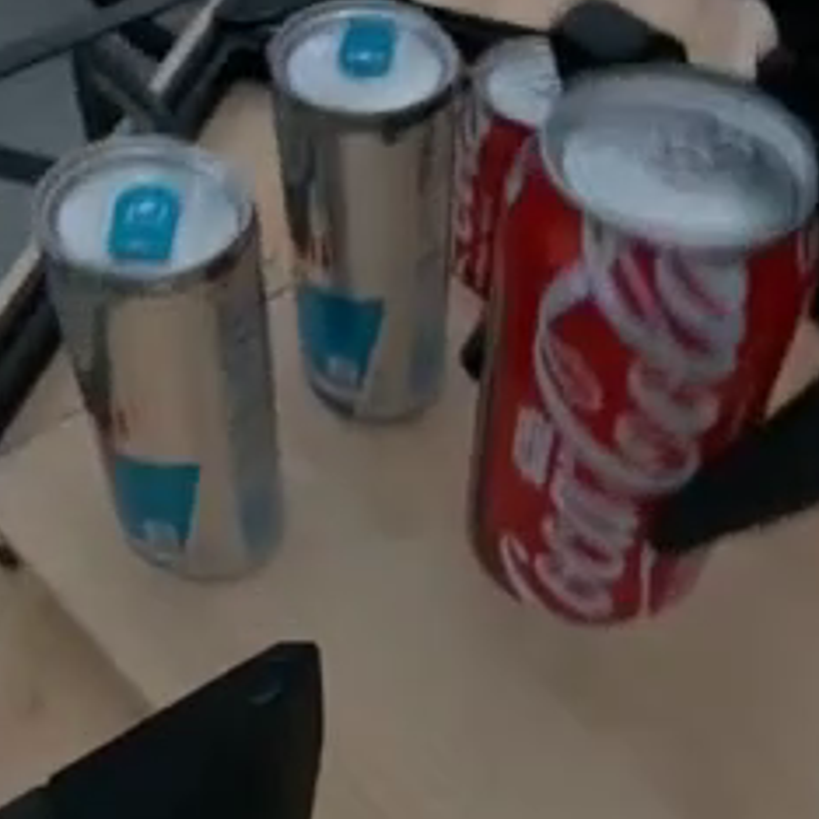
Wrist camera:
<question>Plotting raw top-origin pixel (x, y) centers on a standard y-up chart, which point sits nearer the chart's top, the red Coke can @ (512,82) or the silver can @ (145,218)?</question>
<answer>The silver can</answer>
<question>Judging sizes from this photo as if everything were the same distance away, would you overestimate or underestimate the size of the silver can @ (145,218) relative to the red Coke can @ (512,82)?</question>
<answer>Overestimate</answer>
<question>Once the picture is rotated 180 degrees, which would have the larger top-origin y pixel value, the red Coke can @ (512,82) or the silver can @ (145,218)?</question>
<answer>The red Coke can</answer>
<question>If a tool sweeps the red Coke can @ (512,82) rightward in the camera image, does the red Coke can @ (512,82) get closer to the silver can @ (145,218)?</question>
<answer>No</answer>
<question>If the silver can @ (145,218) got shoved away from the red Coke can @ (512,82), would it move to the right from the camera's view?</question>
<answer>No</answer>
